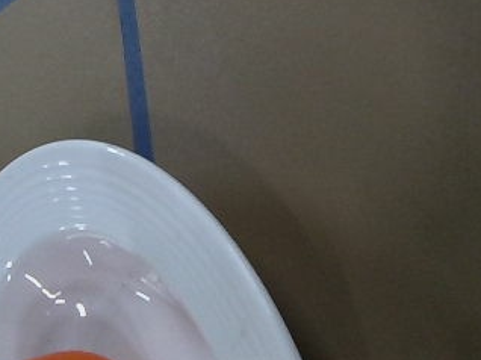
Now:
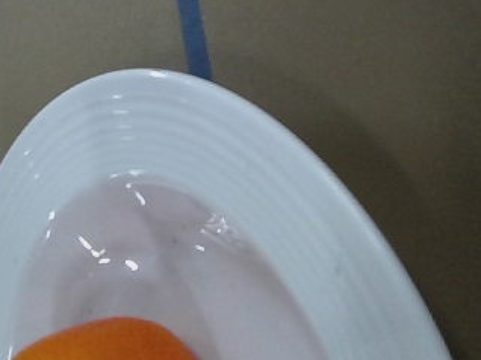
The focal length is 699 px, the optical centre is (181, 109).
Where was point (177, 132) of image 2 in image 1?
[113, 200]
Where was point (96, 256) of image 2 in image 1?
[52, 297]
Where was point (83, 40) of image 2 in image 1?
[46, 91]
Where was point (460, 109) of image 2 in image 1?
[340, 196]
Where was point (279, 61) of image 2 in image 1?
[206, 135]
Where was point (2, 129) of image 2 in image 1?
out of view
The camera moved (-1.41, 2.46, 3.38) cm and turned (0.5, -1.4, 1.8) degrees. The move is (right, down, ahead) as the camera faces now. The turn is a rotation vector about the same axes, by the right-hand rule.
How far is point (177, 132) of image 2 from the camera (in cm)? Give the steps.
Same point in image 1: (113, 200)
Lens distortion: small
With the camera's turn undone = (113, 200) rotated by (-0.5, 1.4, -1.8) degrees = (133, 208)
Disparity in y = 208 - 132 = 76 px
Pixels from centre = 208 - 109 = 99 px
Depth = (focal length * move down - pixels from centre * move ahead) / disparity = (699 * 2.46 - 99 * 3.38) / 76 = (1719.54 - 334.62) / 76 = 1384.92 / 76 = 18.2 cm
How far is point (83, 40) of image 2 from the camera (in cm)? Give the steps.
Same point in image 1: (46, 91)
Lens distortion: small
With the camera's turn undone = (46, 91) rotated by (-0.5, 1.4, -1.8) degrees = (63, 101)
Disparity in y = 101 - 40 = 61 px
Pixels from centre = 101 - 109 = -8 px
Depth = (focal length * move down - pixels from centre * move ahead) / disparity = (699 * 2.46 - (-8) * 3.38) / 61 = (1719.54 - (-27.04)) / 61 = 1746.58 / 61 = 28.6 cm
